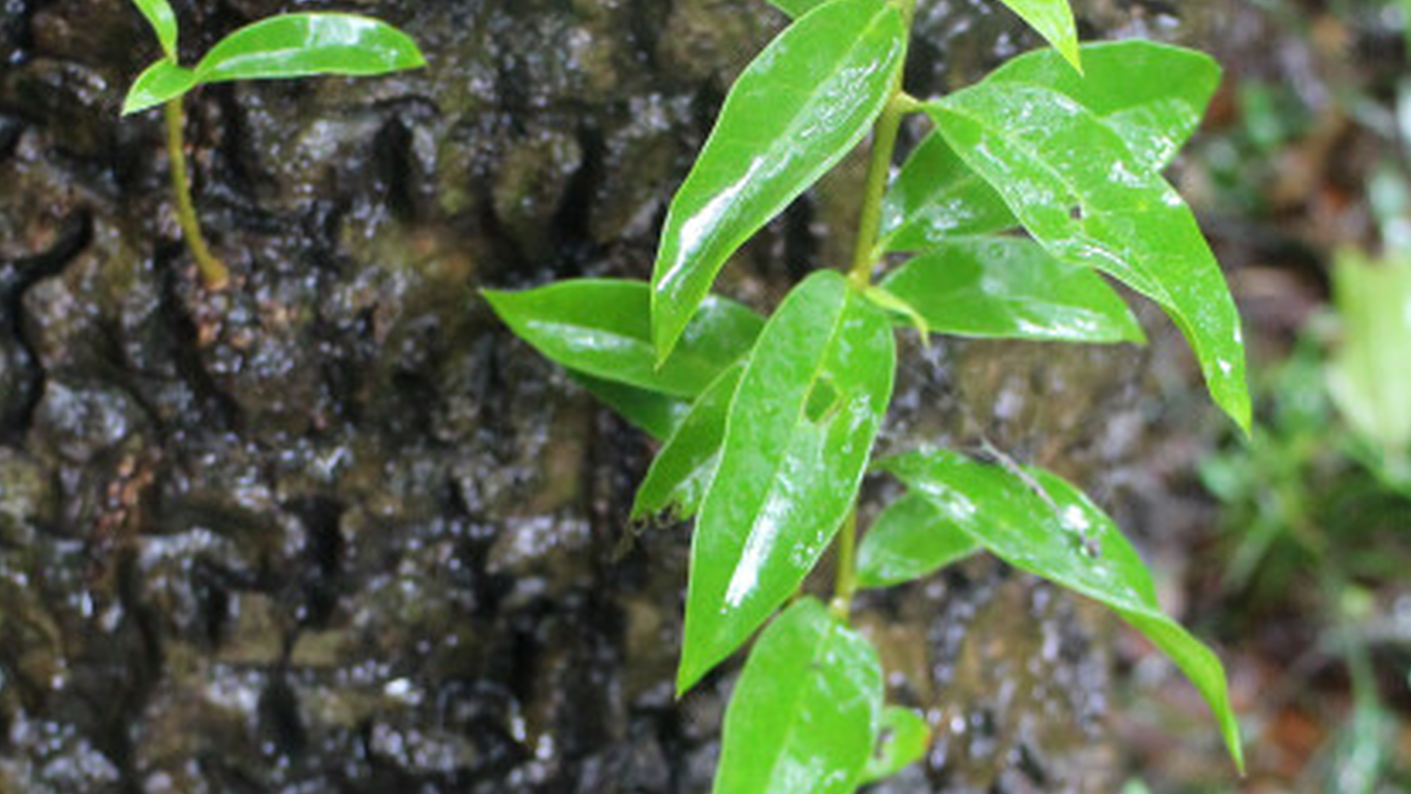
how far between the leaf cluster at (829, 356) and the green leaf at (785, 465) 2.3 cm
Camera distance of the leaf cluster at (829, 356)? 50.5 cm
